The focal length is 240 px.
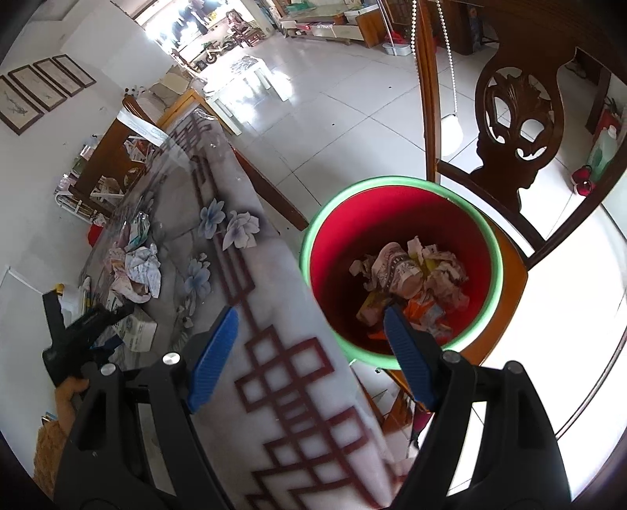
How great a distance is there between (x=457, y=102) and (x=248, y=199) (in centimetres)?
145.0

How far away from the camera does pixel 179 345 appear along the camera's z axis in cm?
25.9

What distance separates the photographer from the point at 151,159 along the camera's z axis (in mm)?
588

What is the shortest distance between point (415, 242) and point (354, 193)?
13.4cm

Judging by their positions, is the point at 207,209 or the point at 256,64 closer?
the point at 207,209

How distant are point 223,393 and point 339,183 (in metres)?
1.109

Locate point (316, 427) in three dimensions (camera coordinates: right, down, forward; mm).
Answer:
(4, 147, 156)

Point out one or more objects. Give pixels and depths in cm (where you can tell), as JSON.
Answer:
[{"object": "wooden chair", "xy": [513, 157]}, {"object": "bin", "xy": [400, 271], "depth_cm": 34.5}]

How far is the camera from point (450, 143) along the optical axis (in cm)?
46.2

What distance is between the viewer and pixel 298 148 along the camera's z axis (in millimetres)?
1429

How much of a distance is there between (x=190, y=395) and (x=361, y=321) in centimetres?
36.1

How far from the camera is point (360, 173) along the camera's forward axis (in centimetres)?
115.4

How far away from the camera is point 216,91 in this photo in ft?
5.017

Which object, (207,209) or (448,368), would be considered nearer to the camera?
(448,368)

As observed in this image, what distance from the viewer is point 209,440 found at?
0.190 metres

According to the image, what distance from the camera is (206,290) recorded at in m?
0.269

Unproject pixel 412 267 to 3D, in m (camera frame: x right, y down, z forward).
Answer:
(0.154, 0.033, 0.344)

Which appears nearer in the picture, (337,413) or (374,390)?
(337,413)
